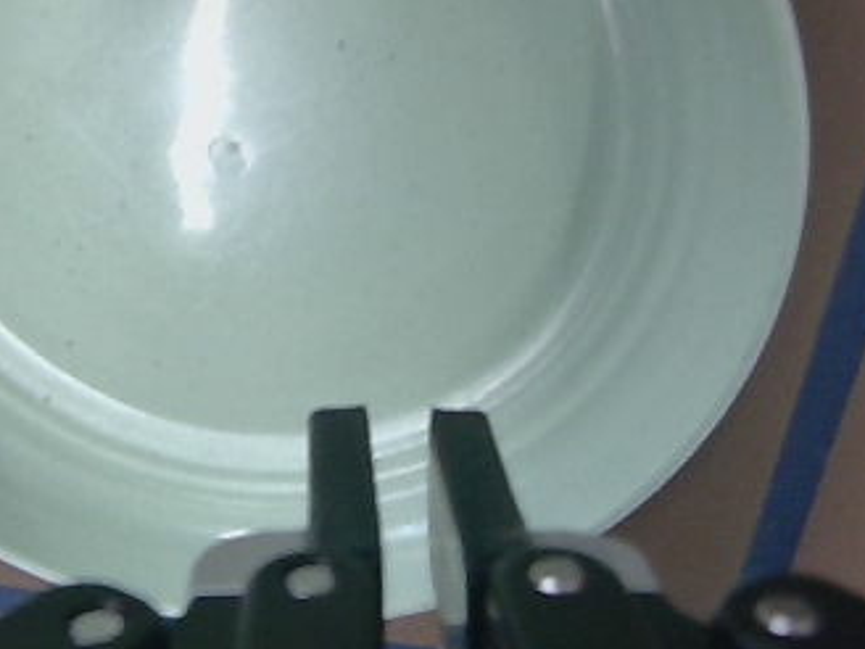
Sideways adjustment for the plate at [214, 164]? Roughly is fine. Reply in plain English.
Maybe 0.03 m to the left.
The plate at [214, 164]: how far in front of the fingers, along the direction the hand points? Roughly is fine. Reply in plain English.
Still 0.08 m.
